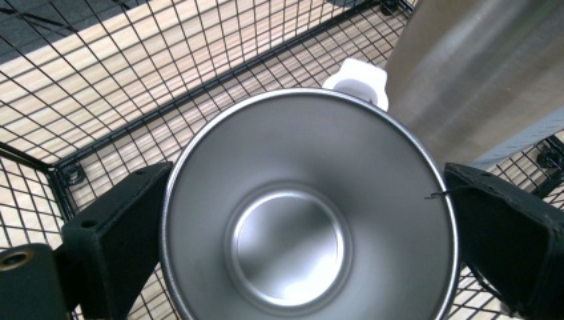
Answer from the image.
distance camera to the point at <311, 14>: 26.1cm
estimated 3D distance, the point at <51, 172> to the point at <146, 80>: 9.3cm
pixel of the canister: <479, 74>
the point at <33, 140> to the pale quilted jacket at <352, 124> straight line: not in frame
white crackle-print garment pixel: not in frame
